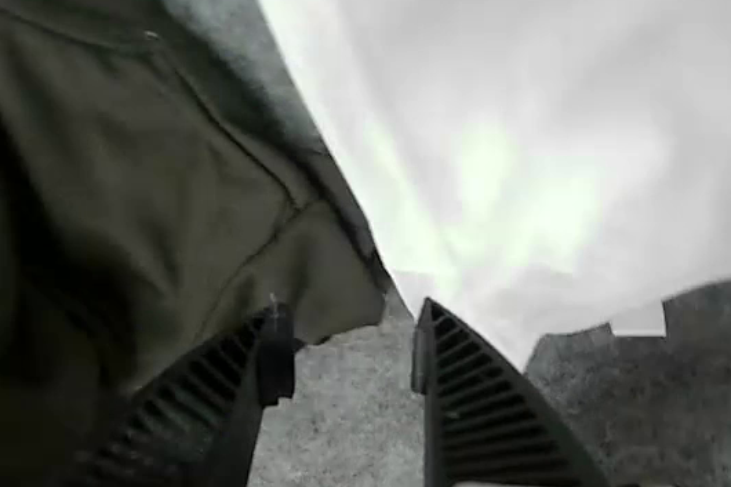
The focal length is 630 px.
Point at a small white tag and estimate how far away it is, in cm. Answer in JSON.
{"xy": [642, 320], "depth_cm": 17.9}
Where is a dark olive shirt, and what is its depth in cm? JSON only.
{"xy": [68, 167], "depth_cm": 16.2}
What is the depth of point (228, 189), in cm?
17.1
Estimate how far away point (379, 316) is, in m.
0.18
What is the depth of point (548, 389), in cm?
20.0
